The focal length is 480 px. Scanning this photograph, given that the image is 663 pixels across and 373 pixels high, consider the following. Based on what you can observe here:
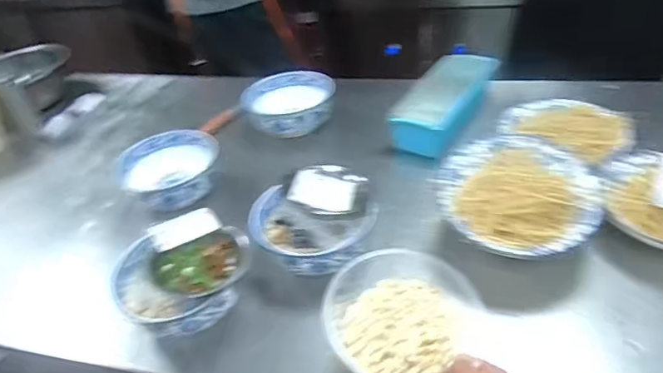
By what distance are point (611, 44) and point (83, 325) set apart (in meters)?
1.667

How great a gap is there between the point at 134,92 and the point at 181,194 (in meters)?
0.563

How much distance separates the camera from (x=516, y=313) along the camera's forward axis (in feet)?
2.065

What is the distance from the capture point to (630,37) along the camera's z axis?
1467 mm

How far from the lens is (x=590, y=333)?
60.0 centimetres

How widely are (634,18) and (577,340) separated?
1.238 meters

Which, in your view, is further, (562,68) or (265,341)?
(562,68)

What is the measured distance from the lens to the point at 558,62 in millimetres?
1645

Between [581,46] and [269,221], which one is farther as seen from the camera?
[581,46]

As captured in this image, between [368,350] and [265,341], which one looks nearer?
[368,350]

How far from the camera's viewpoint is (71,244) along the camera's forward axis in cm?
102.4

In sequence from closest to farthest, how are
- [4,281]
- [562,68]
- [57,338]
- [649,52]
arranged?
[4,281] < [57,338] < [649,52] < [562,68]

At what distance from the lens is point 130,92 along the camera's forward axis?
1.226m

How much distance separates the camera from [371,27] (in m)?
1.777

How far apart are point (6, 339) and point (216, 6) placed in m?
0.957

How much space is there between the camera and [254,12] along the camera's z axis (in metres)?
1.522

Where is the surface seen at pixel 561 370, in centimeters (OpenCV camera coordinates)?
(27.3, 21.9, 58.0)

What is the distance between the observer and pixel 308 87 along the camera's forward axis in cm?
98.7

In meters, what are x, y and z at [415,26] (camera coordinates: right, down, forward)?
(0.299, -0.572, 1.740)

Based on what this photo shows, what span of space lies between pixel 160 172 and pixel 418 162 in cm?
49.8

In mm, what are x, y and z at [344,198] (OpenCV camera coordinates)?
(18, 17, 676)

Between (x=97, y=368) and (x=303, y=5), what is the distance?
134.2 cm

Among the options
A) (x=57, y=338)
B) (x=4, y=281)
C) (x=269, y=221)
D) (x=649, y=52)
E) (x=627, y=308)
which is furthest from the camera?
(x=649, y=52)
